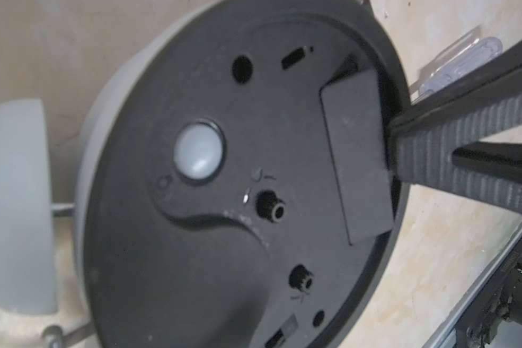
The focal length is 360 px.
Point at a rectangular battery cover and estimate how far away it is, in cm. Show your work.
Pixel: (353, 156)
Edges: (347, 76), (370, 237)
Size in the image = √((370 − 347)² + (237 − 76)²) = 163 px
Real size ≈ 4.9 cm
Distance = focal length × real size ÷ size in the image = 360 × 4.9 ÷ 163 = 10.8 cm
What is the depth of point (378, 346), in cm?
26.5
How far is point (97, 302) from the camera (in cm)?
6.7
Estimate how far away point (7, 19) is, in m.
0.093
